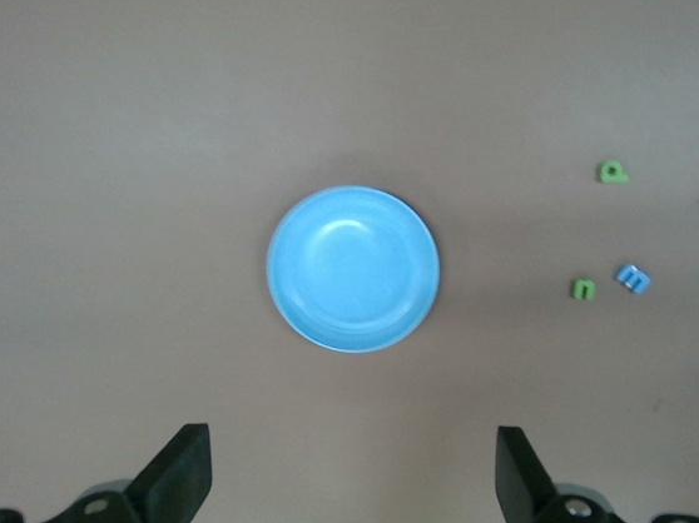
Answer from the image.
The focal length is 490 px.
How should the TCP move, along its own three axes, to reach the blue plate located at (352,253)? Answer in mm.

It's 28 millimetres to the left, 46 millimetres up and 428 millimetres forward.

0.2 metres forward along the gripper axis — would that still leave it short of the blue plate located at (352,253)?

Yes

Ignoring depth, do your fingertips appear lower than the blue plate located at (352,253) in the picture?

Yes.

